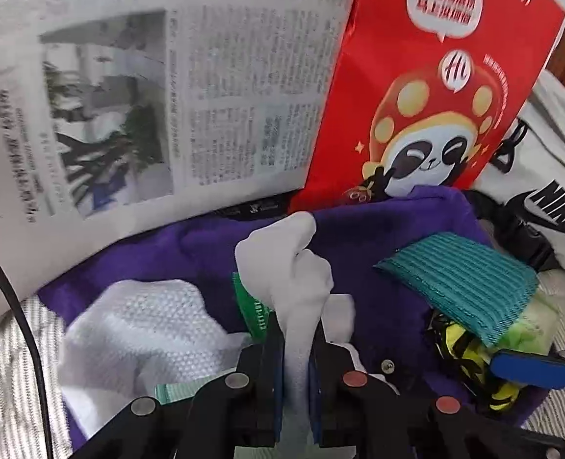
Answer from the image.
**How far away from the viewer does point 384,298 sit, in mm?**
Approx. 217 millimeters.

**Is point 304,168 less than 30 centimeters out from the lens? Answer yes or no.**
Yes.

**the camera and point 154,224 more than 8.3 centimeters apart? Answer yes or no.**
Yes.

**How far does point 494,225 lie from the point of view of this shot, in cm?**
Approx. 31 centimeters.

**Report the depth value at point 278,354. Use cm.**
Approx. 9 centimeters.

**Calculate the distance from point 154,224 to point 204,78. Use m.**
Approx. 0.09 meters.

